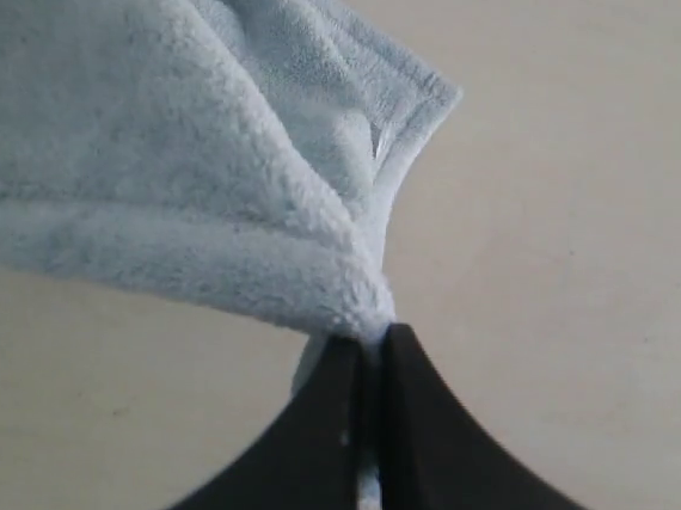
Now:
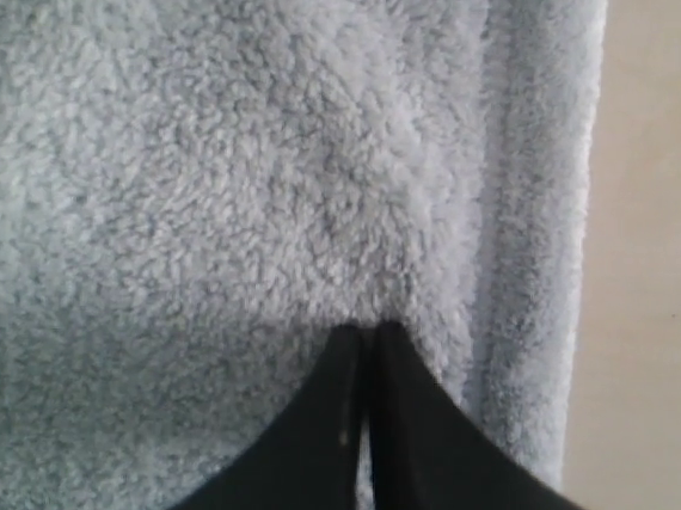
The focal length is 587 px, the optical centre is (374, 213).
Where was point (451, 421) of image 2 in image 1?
on the gripper
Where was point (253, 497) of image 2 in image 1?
on the gripper
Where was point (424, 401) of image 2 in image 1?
on the gripper
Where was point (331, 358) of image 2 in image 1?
on the gripper
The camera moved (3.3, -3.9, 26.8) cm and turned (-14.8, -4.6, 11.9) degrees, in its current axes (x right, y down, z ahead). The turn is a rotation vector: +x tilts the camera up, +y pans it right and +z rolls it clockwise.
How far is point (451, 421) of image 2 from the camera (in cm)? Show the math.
Same point in image 1: it moves with the camera, so can't triangulate
Estimated depth ≈ 8.2 cm
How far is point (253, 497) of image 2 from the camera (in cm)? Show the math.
Same point in image 1: it moves with the camera, so can't triangulate
Estimated depth ≈ 6.2 cm
